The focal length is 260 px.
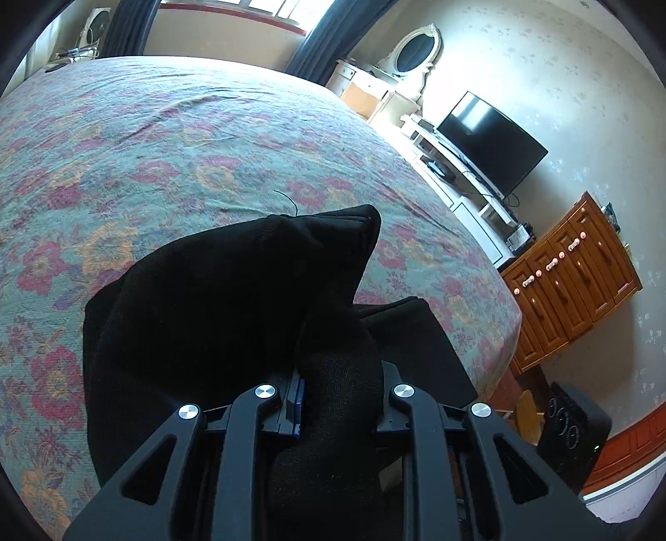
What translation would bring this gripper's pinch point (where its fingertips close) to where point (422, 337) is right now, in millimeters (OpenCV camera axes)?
(104, 35, 151)

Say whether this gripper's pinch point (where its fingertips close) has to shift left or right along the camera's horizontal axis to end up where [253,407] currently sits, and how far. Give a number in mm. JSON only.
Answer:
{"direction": "left", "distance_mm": 25}

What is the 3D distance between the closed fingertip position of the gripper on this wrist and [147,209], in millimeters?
283

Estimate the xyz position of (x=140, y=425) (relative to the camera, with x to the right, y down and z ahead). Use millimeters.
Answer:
(-119, 90, 101)

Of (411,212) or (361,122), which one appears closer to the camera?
(411,212)

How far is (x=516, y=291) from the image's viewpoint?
1.301 meters

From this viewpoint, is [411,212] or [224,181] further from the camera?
[411,212]

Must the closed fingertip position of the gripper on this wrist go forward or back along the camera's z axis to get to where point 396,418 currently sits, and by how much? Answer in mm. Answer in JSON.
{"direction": "back", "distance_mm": 60}

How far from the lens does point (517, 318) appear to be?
60.1cm

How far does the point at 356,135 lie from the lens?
83.2cm

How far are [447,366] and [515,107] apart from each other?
89.85 inches

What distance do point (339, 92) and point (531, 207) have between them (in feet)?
7.643

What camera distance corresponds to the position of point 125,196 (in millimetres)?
230

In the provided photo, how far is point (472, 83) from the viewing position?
1549 mm

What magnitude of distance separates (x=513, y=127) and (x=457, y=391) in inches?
76.90

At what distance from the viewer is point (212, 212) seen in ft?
0.964

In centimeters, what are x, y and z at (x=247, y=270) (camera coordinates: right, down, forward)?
(-4.5, -0.4, 12.7)

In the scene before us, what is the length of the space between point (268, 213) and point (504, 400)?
162.3 centimetres

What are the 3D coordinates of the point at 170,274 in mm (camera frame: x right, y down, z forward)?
(-95, -3, 124)

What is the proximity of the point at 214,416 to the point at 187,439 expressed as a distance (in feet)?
0.055

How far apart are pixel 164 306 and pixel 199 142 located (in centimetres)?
39.6

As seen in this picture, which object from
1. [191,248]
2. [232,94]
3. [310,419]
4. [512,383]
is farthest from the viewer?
[512,383]

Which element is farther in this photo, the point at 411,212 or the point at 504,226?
the point at 504,226

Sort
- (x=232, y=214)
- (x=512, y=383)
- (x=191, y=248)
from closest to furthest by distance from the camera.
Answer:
(x=191, y=248) < (x=232, y=214) < (x=512, y=383)

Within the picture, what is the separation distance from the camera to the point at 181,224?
258 mm

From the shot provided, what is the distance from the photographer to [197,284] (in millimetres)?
126

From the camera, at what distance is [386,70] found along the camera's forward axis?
2207 millimetres
